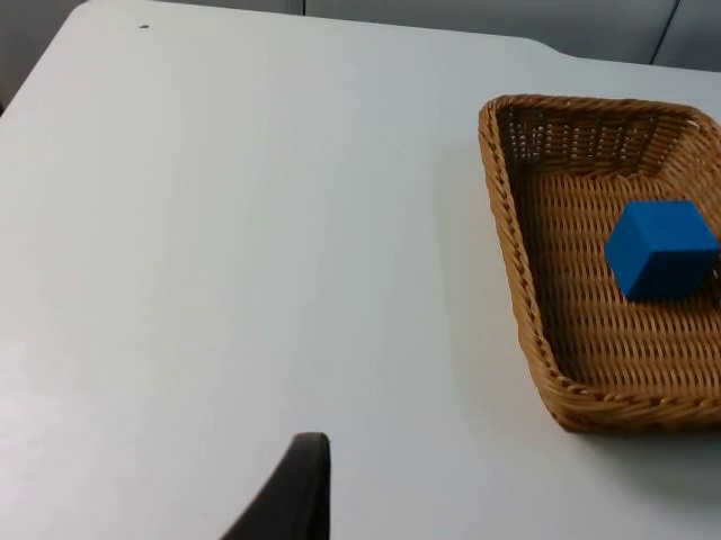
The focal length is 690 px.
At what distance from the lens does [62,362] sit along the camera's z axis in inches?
17.84

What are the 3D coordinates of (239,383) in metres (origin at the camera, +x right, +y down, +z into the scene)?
(-0.082, 0.066, 0.452)

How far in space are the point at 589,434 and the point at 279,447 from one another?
0.198 meters

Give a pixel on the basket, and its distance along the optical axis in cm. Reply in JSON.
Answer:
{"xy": [507, 225], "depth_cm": 47.9}

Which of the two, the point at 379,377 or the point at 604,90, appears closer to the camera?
the point at 379,377

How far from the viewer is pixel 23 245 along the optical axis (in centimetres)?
51.6

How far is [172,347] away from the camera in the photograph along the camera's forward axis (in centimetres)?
46.6

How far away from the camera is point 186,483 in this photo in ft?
1.333

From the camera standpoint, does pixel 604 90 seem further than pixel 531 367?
Yes

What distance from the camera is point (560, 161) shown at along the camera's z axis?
599 millimetres

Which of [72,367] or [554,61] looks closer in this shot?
[72,367]

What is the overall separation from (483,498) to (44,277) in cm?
33.8

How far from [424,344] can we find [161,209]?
0.776 ft

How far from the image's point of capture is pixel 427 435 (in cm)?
43.7

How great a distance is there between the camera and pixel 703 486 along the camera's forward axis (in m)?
0.429

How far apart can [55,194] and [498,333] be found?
0.362m

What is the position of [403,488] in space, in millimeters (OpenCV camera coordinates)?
(23, 123, 414)

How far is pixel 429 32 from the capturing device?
29.86 inches

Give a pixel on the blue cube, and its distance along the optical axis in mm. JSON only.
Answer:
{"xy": [661, 249], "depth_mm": 468}
